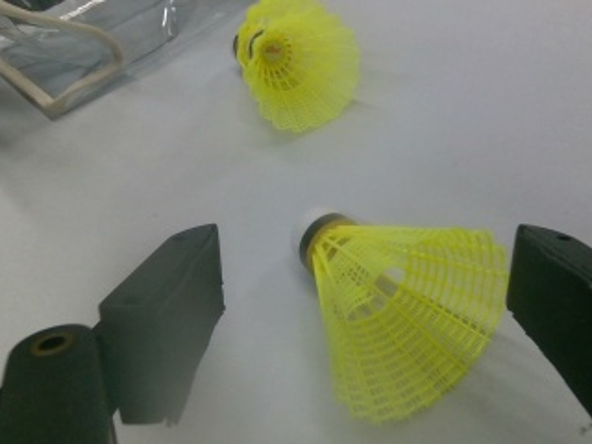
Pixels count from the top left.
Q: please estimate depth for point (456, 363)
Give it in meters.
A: 0.135 m, roughly.
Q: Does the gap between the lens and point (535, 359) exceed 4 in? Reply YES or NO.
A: YES
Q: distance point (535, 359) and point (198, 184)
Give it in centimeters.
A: They're about 18.2 cm apart.
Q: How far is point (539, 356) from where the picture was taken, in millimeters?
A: It's about 129 mm away.
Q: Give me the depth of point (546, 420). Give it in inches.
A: I'd say 4.6 in.
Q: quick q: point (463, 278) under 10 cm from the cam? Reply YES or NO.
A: NO
